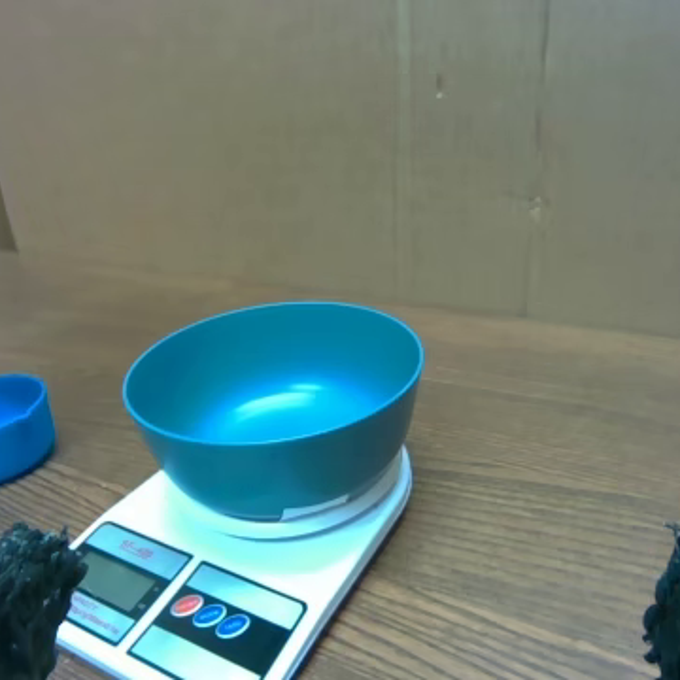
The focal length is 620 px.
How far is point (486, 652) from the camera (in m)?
0.287
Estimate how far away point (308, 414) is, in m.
0.408
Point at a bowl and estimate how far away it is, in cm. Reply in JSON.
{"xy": [269, 395], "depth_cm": 42.0}
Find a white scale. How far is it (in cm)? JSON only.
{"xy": [210, 594], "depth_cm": 30.3}
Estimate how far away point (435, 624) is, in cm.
30.3
